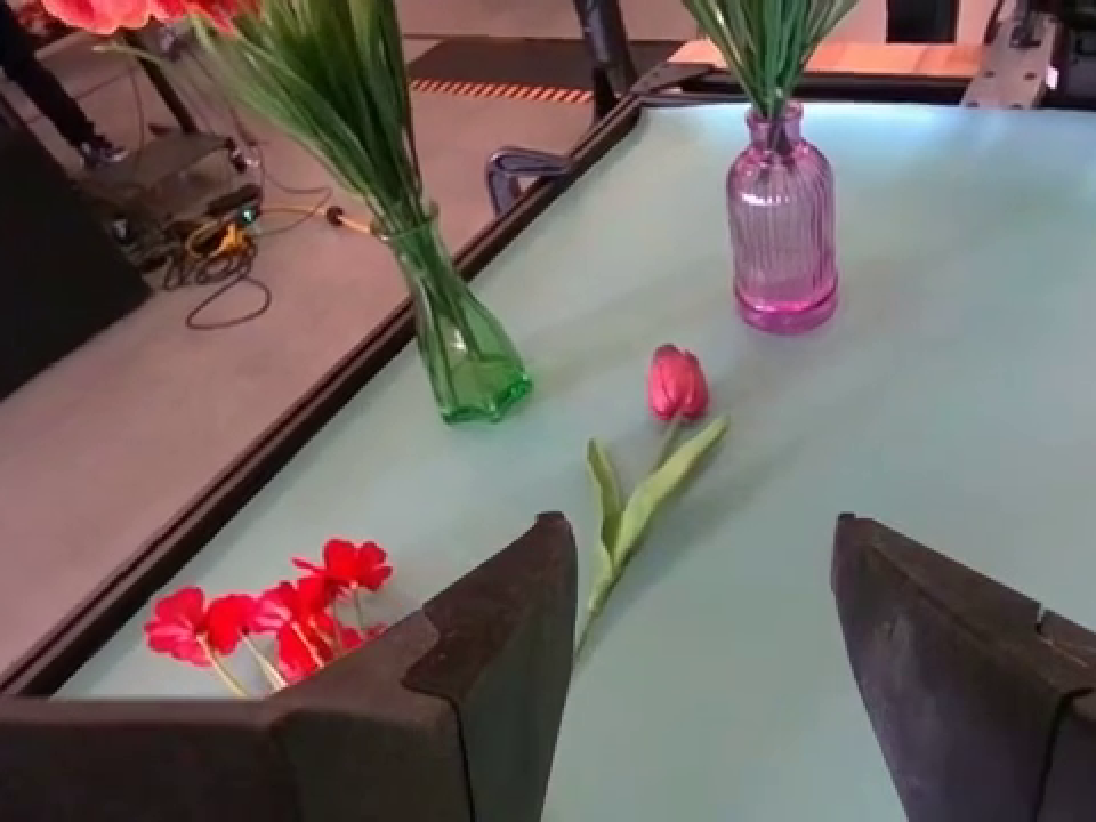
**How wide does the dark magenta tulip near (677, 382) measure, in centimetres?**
3.3

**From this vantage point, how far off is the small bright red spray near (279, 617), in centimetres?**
33.4

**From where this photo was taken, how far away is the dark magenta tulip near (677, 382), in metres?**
0.408

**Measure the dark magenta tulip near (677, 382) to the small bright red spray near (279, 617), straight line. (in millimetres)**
227

